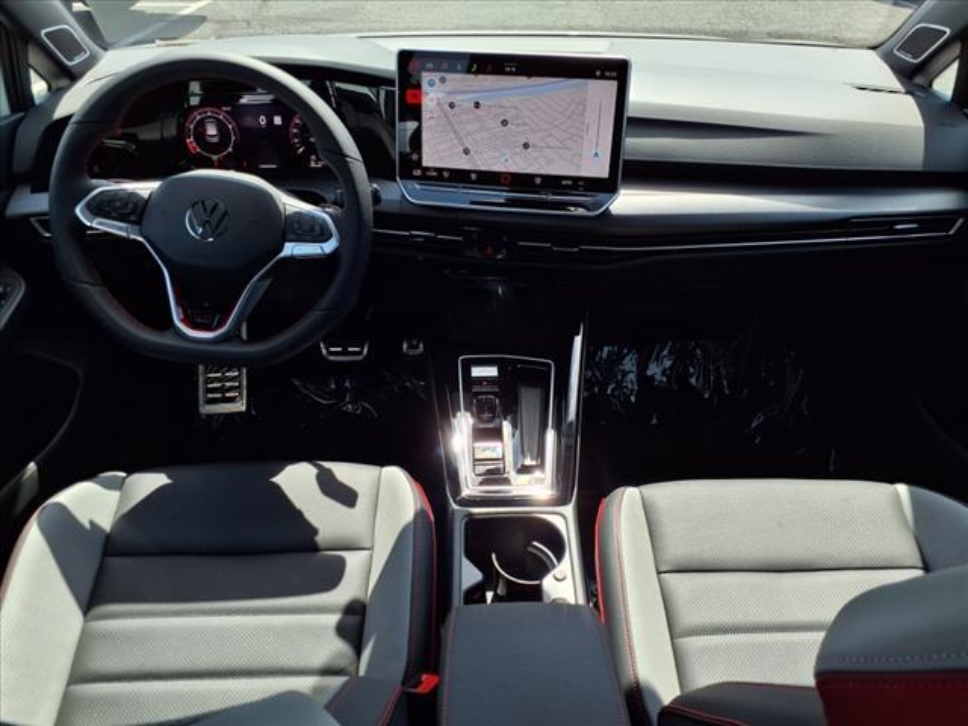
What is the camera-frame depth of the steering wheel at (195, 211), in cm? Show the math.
Edge pixels: (48, 209), (372, 209)
True size across the line of sight ≈ 38.5 cm
Size in the image = 372 - 48 = 324 px
Focal length ≈ 750 px
Distance from the camera = focal length * true size / size in the image = 750 * 38.5 / 324 = 89.1 cm
